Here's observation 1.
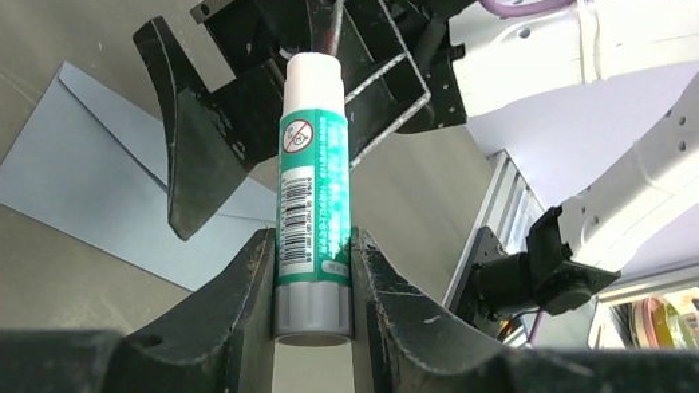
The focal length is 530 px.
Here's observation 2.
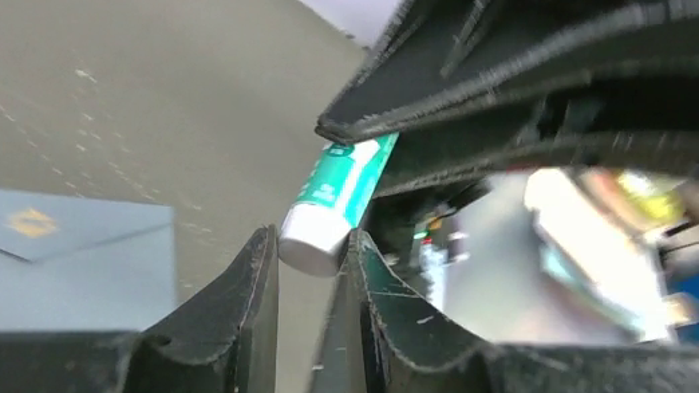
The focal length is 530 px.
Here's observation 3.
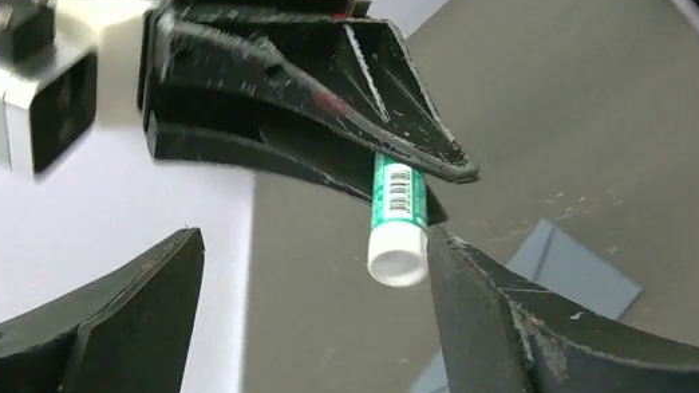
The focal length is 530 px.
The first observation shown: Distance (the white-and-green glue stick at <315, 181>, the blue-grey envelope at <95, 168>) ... 24.7 cm
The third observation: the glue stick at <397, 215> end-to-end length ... 4.5 cm
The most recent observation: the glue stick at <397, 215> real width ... 1.9 cm
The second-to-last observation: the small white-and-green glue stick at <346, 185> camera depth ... 14.4 cm
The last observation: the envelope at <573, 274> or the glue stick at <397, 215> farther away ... the envelope
